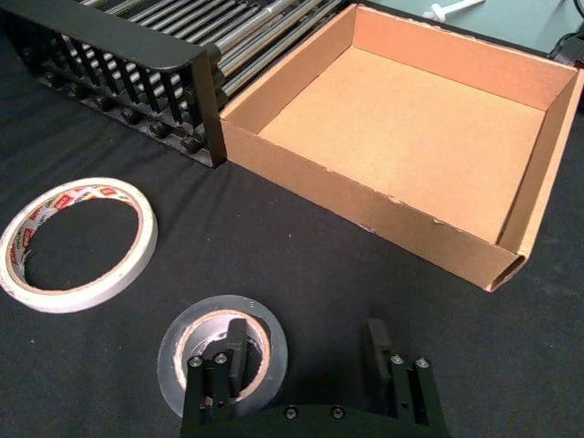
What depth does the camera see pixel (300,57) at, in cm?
28.9cm or so.

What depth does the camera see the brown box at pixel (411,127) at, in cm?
29.0cm or so.

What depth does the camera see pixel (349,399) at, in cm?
17.3cm or so.

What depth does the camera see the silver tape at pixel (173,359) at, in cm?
16.8cm or so.

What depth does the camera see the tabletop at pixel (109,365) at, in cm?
18.2cm or so.

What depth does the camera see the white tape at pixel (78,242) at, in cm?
22.6cm or so.

